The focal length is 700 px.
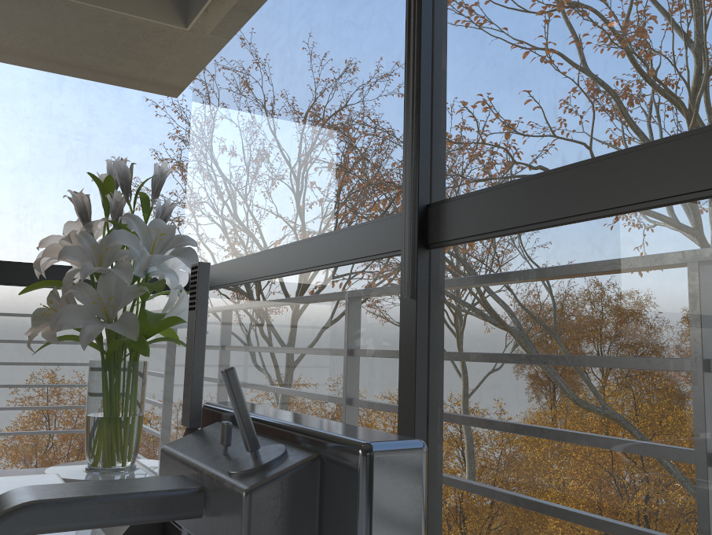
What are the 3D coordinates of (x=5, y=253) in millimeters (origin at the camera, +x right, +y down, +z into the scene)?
(-2420, -96, 4864)

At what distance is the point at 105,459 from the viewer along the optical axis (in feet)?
5.52

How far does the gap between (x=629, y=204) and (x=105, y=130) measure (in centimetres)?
524

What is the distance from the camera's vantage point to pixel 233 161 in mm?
4513

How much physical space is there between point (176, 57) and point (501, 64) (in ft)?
22.6

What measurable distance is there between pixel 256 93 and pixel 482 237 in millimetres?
3415

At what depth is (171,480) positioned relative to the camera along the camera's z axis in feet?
2.13

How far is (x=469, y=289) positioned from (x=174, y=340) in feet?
35.8

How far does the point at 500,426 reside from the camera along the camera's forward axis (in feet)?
13.6

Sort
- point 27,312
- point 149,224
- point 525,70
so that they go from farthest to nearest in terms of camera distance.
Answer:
point 27,312
point 525,70
point 149,224

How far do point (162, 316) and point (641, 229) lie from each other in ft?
5.71

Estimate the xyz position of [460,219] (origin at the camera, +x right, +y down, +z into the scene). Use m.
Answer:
(0.20, -0.09, 1.32)

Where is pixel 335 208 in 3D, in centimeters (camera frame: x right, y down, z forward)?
(-57, -163, 1913)

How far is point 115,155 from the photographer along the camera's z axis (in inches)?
216

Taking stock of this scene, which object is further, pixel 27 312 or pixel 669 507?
pixel 669 507

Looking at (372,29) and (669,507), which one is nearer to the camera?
(372,29)

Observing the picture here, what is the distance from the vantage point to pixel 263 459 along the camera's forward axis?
1.94 ft

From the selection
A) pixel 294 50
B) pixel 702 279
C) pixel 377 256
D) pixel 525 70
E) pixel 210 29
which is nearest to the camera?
pixel 377 256

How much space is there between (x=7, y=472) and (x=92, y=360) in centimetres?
702

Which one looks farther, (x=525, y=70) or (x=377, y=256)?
(x=525, y=70)

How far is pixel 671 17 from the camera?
433 inches

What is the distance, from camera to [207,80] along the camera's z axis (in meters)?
5.07

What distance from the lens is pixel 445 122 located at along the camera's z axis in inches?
188
